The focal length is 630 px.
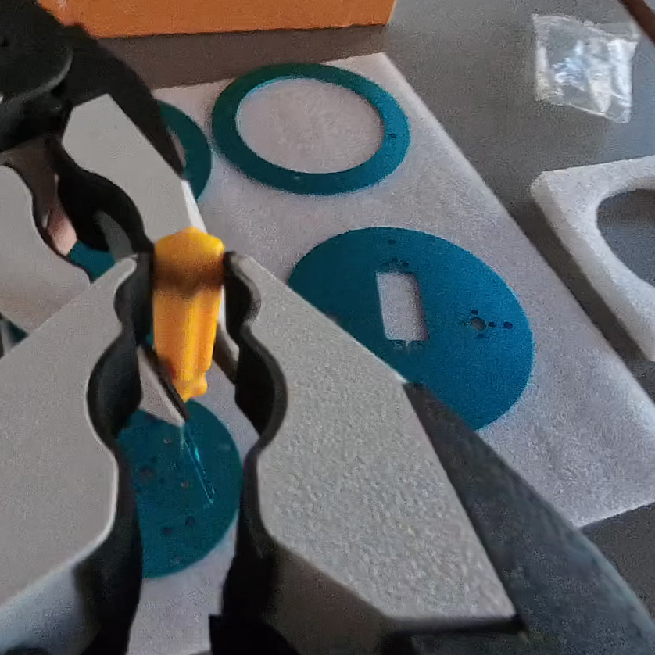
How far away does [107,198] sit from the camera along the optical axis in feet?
0.614

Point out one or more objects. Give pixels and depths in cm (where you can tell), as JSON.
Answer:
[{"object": "handle", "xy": [182, 322], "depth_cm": 14.8}, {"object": "round blue plate", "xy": [178, 501], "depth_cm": 24.9}, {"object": "white foam sheet", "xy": [544, 444], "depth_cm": 30.2}, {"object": "rectangular cutout", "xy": [413, 322], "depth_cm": 32.5}, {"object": "plastic bag", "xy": [585, 62], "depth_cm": 45.8}, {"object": "blue ring", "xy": [308, 127]}]

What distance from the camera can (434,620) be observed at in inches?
2.68

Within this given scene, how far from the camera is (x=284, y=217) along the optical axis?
348 millimetres

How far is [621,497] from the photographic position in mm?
295

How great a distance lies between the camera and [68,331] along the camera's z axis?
0.326 feet

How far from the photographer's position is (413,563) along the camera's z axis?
2.89 inches

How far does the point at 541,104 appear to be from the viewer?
0.444 metres

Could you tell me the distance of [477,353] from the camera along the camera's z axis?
32.0 centimetres
